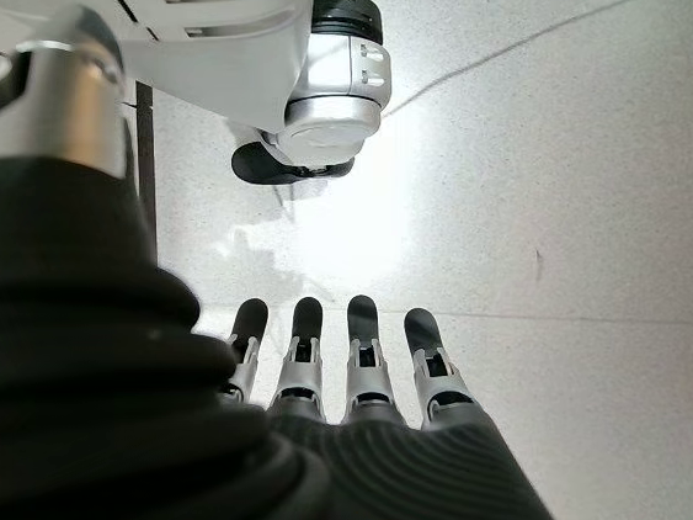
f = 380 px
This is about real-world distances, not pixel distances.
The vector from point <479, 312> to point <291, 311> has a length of 30.8 cm.
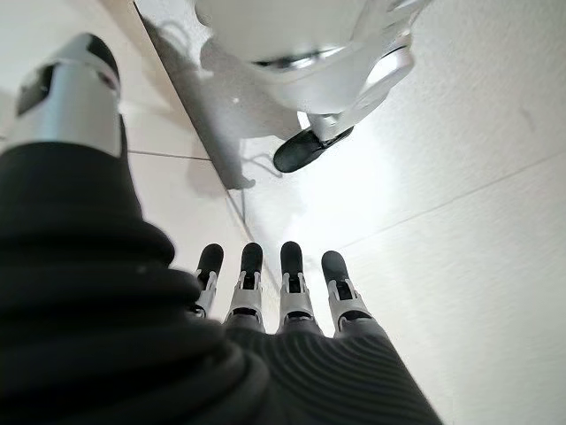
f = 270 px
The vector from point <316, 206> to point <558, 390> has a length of 64.4 cm.
